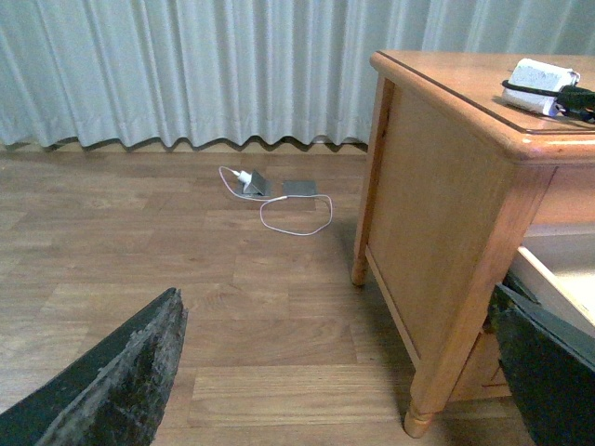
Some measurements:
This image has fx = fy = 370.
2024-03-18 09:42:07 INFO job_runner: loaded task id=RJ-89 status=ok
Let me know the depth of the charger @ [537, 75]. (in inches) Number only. 12.7
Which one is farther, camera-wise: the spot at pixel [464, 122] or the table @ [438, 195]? table @ [438, 195]
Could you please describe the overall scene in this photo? The photo shows a room with a wood-look plank floor and a pale curtain along the back. A wooden piece of furniture stands on the right with a white object and something black on top, while a thin white cable and small grey items lie on the floor. Dark, mesh-textured shapes reach in from the lower left and right edges.
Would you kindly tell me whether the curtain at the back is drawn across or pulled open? The curtain is drawn across.
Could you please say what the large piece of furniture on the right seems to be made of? Brown wood
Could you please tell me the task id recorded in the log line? RJ-89
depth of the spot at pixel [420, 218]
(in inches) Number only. 21.2
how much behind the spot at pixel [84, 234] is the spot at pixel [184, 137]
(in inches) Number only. 23.0
